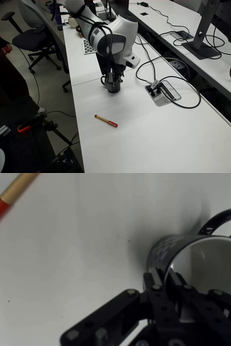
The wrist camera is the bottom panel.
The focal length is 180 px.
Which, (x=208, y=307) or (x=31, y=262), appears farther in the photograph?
(x=31, y=262)

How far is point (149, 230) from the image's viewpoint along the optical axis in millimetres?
225

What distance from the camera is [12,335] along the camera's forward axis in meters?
0.254

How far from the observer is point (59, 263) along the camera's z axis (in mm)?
237

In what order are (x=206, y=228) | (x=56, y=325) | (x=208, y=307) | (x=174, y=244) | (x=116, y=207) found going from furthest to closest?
(x=56, y=325) → (x=116, y=207) → (x=206, y=228) → (x=174, y=244) → (x=208, y=307)

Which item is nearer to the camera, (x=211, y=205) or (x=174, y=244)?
(x=174, y=244)

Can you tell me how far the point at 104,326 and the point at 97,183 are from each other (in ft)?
0.599

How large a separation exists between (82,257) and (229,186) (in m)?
0.209

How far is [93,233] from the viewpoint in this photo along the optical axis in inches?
9.03

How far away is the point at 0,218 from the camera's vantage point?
0.758 feet

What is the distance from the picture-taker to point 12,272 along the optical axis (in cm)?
24.1

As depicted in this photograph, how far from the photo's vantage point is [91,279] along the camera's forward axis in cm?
23.8

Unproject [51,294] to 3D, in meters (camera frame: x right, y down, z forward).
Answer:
(-0.085, 0.047, 0.243)

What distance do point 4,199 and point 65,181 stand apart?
0.238ft

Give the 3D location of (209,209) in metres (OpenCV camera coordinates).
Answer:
(0.120, -0.064, 0.218)

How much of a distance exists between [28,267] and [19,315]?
68 millimetres

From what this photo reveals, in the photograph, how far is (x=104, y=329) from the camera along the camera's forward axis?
91 millimetres

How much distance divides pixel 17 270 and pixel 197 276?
23.6cm

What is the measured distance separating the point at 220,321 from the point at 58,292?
0.204 meters

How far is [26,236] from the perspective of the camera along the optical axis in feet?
0.766

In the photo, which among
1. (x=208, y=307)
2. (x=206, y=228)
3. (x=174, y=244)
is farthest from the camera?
(x=206, y=228)

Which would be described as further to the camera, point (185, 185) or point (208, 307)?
point (185, 185)

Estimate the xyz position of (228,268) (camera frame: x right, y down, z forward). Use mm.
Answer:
(121, 10, 181)
